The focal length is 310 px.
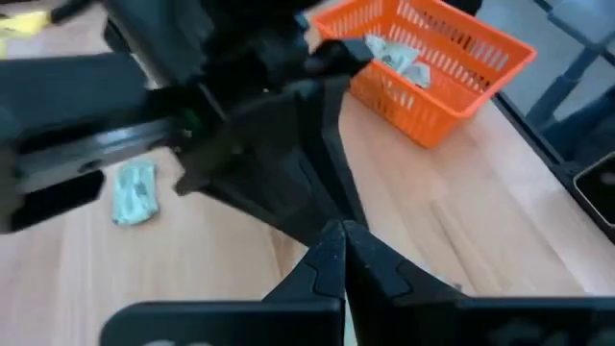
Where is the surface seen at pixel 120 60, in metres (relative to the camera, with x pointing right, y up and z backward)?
(-0.052, 0.032, -0.085)

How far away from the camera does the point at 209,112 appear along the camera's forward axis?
0.106 meters

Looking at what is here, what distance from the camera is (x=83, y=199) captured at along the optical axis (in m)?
0.106

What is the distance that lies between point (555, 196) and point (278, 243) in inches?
8.62

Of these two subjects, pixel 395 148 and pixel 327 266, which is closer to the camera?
pixel 327 266

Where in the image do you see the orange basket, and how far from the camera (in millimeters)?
[437,71], 311 millimeters

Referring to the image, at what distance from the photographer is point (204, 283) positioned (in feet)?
0.664

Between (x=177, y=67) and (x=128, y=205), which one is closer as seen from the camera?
(x=177, y=67)

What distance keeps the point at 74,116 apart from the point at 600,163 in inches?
11.35

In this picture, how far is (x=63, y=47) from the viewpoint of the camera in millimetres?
330

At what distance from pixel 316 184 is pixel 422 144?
6.00 inches

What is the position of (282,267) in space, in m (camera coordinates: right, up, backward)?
(-0.019, -0.061, -0.209)

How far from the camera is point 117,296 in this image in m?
0.197

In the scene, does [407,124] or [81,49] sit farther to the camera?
[81,49]

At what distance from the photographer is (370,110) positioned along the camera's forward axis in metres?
0.285

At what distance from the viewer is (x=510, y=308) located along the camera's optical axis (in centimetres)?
3.5

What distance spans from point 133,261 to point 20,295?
0.068 m

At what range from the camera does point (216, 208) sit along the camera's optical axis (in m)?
0.231
